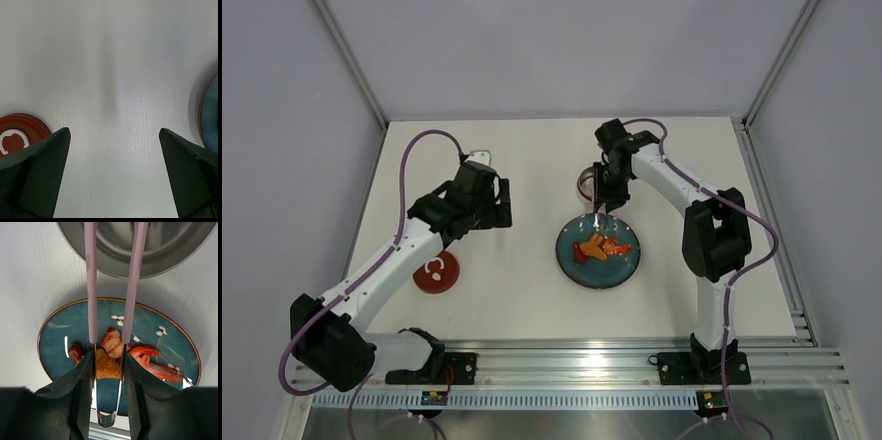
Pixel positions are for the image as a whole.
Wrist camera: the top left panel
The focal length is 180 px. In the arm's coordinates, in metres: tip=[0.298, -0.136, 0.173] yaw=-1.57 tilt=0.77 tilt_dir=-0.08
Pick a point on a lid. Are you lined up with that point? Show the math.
Lid: at (13, 138)
Where the gripper would land if lowered vertically: (109, 112)
Gap right in the picture: about -0.157 m
Gap up in the picture: about -0.043 m
Picture right, in the arm's axes = (cos(yaw), sin(yaw)) = (cos(-1.57), sin(-1.57)) = (0.001, -1.000)
Picture up, in the arm's axes = (-sin(yaw), cos(yaw)) = (1.000, 0.001)
Move = gap right * picture right + gap up * picture up = -0.157 * (0.001, -1.000) + (-0.043) * (1.000, 0.001) = (-0.043, 0.157) m
Target = tip + move = (0.298, -0.136) + (-0.043, 0.157) = (0.255, 0.021) m
Length of the move = sqrt((-0.043)^2 + 0.157^2) = 0.163 m
Lined up (within 0.02 m)? 0.163 >= 0.02, so no
